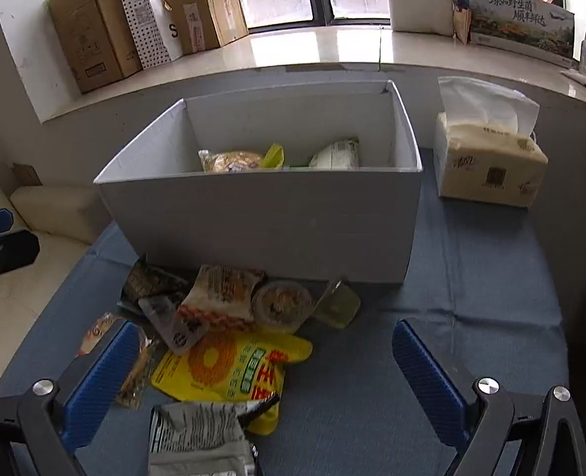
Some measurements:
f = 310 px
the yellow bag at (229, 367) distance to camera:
20.9 centimetres
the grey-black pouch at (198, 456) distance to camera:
13.9 centimetres
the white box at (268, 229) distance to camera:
24.2 centimetres
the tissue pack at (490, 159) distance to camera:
27.7 centimetres
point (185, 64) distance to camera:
58.3 centimetres
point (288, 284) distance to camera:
24.6 centimetres
